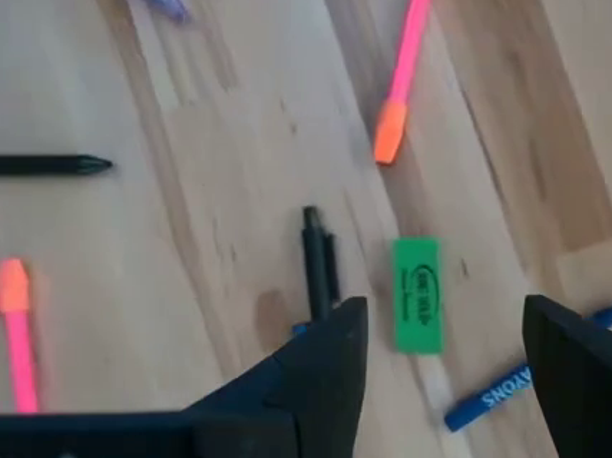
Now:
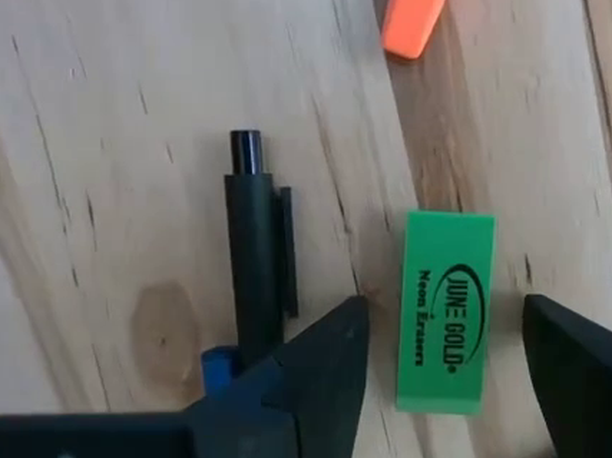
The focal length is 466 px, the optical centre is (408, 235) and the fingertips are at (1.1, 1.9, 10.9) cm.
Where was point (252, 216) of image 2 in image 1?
[315, 250]
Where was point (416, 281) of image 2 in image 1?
[400, 275]
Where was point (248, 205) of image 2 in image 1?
[313, 244]
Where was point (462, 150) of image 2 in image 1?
[420, 206]
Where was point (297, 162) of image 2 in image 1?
[335, 220]
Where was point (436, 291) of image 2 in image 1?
[411, 280]
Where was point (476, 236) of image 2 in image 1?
[430, 249]
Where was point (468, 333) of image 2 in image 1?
[431, 301]
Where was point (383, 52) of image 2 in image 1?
[375, 162]
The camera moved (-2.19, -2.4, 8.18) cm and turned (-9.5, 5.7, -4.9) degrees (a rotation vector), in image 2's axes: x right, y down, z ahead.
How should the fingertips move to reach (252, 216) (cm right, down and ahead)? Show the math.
Same point in image 1: (315, 250)
Lens distortion: small
Without the rotation = (315, 250) rotated by (9.5, -5.7, 4.9) degrees = (267, 161)
Disparity in y = 161 − 216 = -55 px
Pixels from centre = 161 − 235 = -74 px
Depth = (focal length × move down − pixels from centre × move ahead) ÷ disparity = (466 × (-2.4) − (-74) × 8.18) ÷ (-55) = (-1118.4 − (-605.32)) ÷ (-55) = -513.08 ÷ (-55) = 9.3 cm
Right of the camera = (x − centre x) × depth ÷ focal length = (252 − 408) × 9.3 ÷ 466 = -3.1 cm
Down from the camera = (y − centre y) × depth ÷ focal length = (216 − 235) × 9.3 ÷ 466 = -0.4 cm
Offset = (right, down, depth) − fingertips = (-3.1, -0.4, 9.3) − (1.1, 1.9, 10.9) = (-4.2, -2.3, -1.6) cm
If I closed now, would that point be between the fingertips? no
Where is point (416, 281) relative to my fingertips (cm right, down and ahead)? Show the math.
Same point in image 1: (400, 275)
Lens distortion: small
Without the rotation = (400, 275) rotated by (9.5, -5.7, 4.9) degrees = (353, 195)
Disparity in y = 195 − 281 = -86 px
Pixels from centre = 195 − 235 = -40 px
Depth = (focal length × move down − pixels from centre × move ahead) ÷ disparity = (466 × (-2.4) − (-40) × 8.18) ÷ (-86) = (-1118.4 − (-327.2)) ÷ (-86) = -791.2 ÷ (-86) = 9.2 cm
Right of the camera = (x − centre x) × depth ÷ focal length = (416 − 408) × 9.2 ÷ 466 = 0.2 cm
Down from the camera = (y − centre y) × depth ÷ focal length = (281 − 235) × 9.2 ÷ 466 = 0.9 cm
Offset = (right, down, depth) − fingertips = (0.2, 0.9, 9.2) − (1.1, 1.9, 10.9) = (-0.9, -1.0, -1.7) cm
If I closed now, would that point be between the fingertips? maybe
